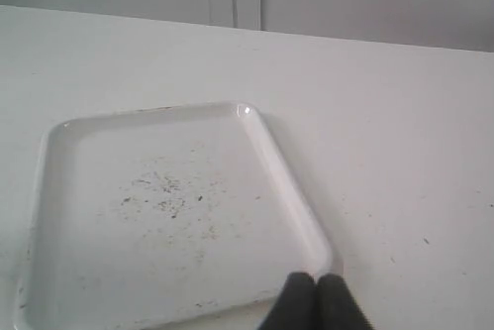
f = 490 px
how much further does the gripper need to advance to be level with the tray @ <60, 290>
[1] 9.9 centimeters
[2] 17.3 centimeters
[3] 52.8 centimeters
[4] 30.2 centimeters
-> [2]
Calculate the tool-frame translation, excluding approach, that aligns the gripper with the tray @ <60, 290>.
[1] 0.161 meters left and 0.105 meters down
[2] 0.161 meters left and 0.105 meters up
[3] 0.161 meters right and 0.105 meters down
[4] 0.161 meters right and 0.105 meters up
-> [1]
